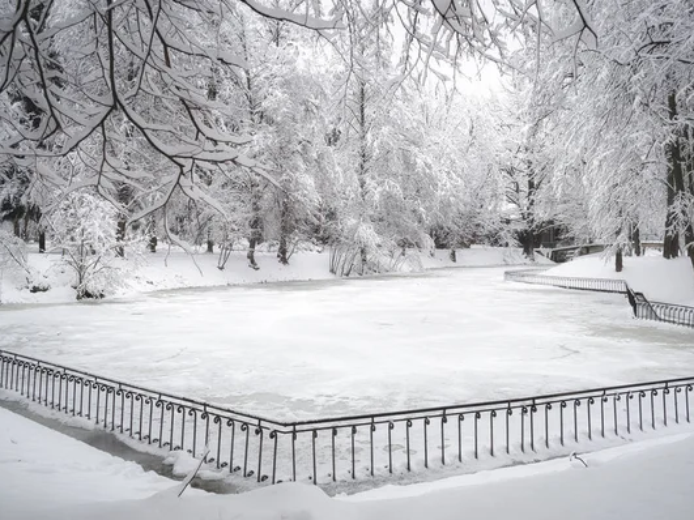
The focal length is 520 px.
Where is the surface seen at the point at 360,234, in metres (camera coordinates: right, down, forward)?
(0.93, -1.80, 36.49)

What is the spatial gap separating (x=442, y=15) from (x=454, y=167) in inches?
1726

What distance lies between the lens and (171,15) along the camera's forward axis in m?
4.53

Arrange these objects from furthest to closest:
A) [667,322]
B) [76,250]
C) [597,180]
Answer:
[76,250], [597,180], [667,322]

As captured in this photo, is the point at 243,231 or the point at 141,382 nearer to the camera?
the point at 141,382

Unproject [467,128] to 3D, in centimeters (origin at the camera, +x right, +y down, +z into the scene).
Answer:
(1360, -1485, 5828)

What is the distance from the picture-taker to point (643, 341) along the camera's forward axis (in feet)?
45.5

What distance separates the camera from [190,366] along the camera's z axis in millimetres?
11379

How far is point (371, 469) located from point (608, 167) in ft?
57.9

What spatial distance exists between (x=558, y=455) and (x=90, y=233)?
23397mm

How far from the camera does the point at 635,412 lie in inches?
328

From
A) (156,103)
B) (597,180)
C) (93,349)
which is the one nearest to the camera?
(156,103)

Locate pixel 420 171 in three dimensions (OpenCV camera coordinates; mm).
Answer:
(5683, -6842, 40035)

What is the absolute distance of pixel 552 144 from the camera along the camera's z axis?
28.7 meters

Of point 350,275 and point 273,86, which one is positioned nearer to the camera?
point 273,86

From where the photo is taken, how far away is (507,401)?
6.51 meters

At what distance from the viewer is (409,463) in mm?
6164

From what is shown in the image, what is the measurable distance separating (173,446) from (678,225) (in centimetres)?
1949

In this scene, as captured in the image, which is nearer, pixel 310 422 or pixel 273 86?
pixel 310 422

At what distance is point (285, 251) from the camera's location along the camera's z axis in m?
38.1

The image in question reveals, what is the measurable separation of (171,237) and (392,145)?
3511 centimetres

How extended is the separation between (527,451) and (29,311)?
20316 mm

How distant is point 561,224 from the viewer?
158 ft
